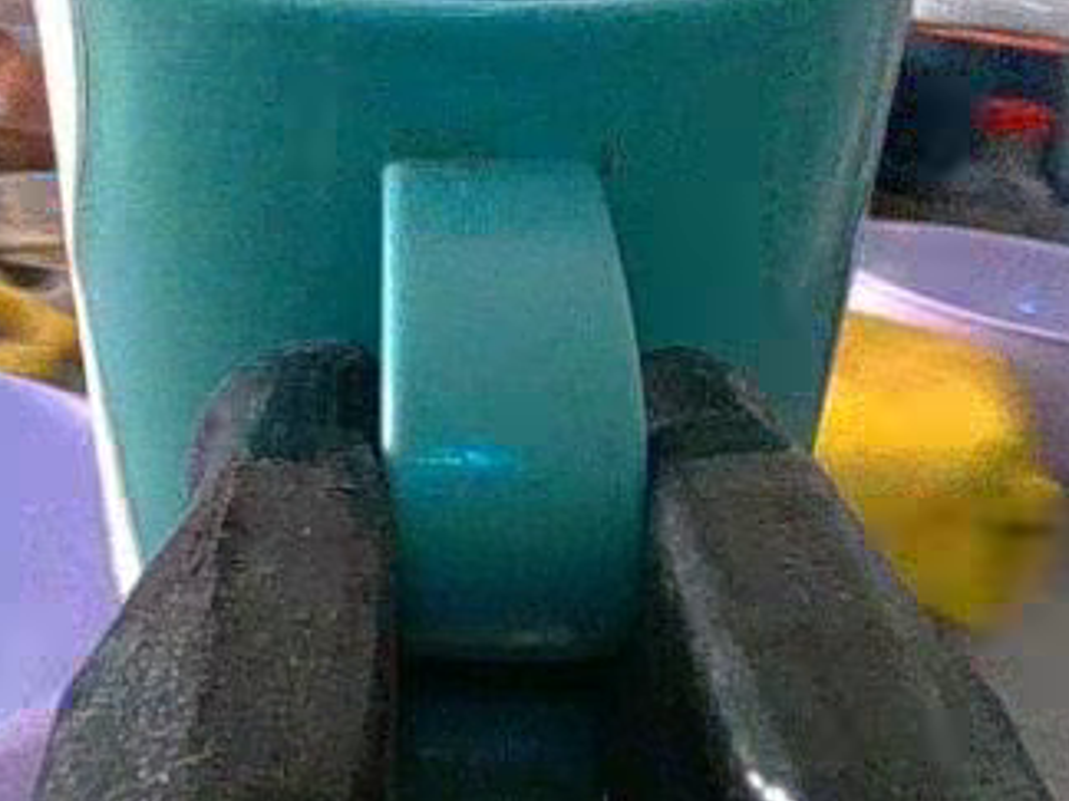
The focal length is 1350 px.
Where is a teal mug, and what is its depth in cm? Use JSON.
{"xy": [509, 110], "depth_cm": 9.1}
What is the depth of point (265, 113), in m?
0.096
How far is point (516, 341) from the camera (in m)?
0.076
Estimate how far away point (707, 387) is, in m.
0.080
